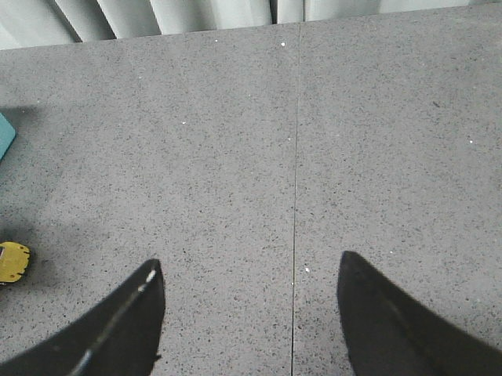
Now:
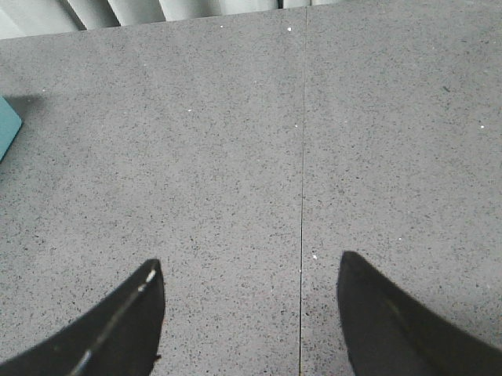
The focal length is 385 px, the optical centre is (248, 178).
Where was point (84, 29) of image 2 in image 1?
[80, 41]
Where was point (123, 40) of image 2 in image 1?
[118, 52]
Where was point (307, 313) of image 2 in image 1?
[300, 327]
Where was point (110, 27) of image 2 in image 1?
[106, 39]
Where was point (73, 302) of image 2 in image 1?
[64, 315]
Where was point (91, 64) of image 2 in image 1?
[86, 76]
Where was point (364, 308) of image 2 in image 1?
on the gripper
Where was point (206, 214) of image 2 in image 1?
[199, 226]
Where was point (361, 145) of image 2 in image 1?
[353, 158]
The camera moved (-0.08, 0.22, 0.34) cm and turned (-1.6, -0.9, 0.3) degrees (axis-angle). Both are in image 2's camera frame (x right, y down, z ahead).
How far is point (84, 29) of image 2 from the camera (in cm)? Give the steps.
Same point in image 1: (80, 41)
Lens distortion: small
Corrected for the turn = (80, 41) rotated by (1.6, 0.9, -0.3) degrees = (85, 31)
Shift in y = 31 - 29 = 2 px, too small to triangulate
Depth ≈ 69.4 cm
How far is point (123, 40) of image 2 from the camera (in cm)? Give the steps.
Same point in image 1: (118, 52)
Lens distortion: small
Corrected for the turn = (118, 52) rotated by (1.6, 0.9, -0.3) degrees = (123, 41)
Shift in y = 41 - 40 = 1 px, too small to triangulate
Depth ≈ 63.5 cm
